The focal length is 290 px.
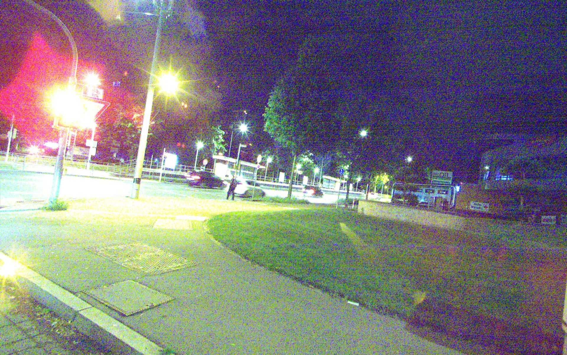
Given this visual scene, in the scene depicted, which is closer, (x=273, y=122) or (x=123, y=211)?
(x=123, y=211)

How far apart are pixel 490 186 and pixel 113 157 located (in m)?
71.5

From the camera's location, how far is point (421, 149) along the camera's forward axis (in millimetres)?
71146

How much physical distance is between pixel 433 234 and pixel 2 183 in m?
17.5

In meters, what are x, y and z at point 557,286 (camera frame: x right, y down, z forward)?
(4.24, 1.51, 4.53)

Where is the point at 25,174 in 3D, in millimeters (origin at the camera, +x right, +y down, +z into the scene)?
(-16102, -656, 18104)

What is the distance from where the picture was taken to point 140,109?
146 ft

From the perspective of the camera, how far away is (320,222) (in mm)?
7313

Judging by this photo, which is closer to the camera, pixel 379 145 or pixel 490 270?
pixel 490 270

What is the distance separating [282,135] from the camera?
25.3 m

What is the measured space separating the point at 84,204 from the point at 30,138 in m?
54.9

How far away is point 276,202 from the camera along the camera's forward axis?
2191 cm

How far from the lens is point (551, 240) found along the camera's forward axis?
7728mm

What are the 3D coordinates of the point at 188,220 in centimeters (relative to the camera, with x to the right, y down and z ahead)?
(-294, 102, 887)

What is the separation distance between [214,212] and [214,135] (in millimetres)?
46773

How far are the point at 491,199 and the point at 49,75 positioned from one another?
76.1m

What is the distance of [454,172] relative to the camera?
190 feet

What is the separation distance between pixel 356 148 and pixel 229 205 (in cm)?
2358

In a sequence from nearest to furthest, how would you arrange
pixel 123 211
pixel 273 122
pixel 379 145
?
pixel 123 211
pixel 273 122
pixel 379 145

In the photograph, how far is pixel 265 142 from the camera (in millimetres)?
73638

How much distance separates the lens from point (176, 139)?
212 ft

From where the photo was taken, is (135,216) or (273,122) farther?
(273,122)

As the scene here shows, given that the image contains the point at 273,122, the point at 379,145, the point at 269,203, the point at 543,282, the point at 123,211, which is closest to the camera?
the point at 543,282
